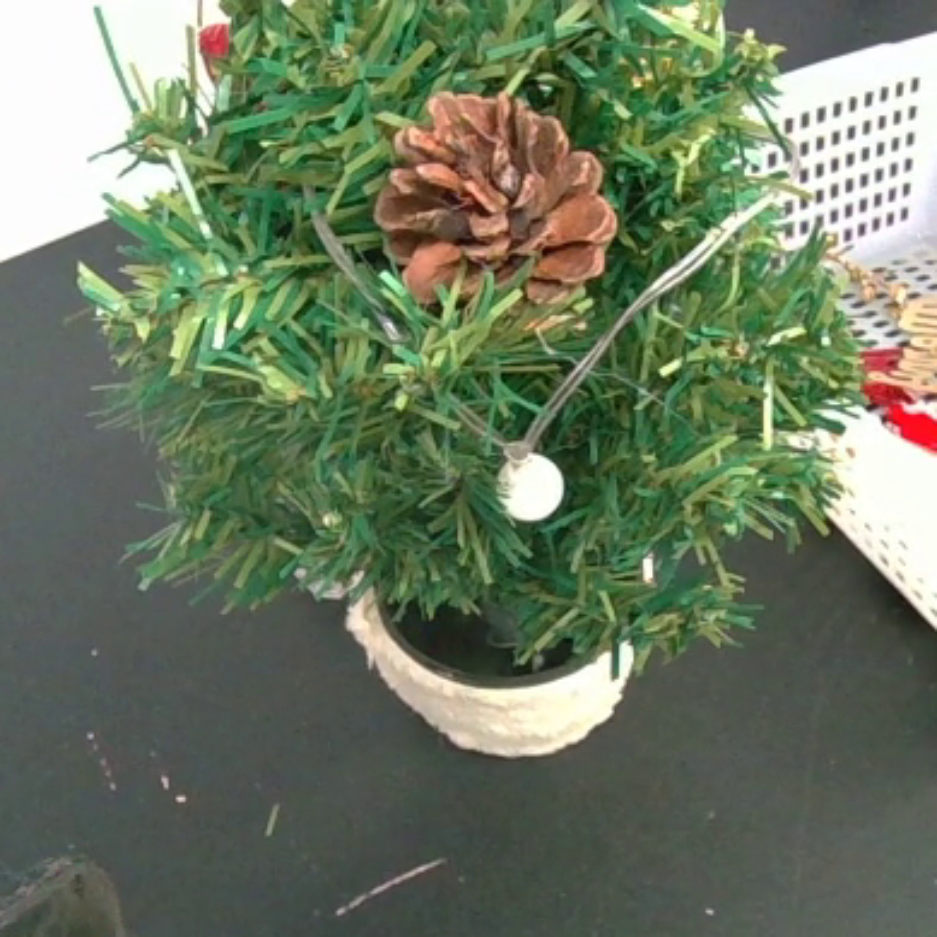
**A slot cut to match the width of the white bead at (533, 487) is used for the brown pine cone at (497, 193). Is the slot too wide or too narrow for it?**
too narrow

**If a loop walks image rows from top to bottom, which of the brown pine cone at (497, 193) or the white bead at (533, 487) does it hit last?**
the white bead

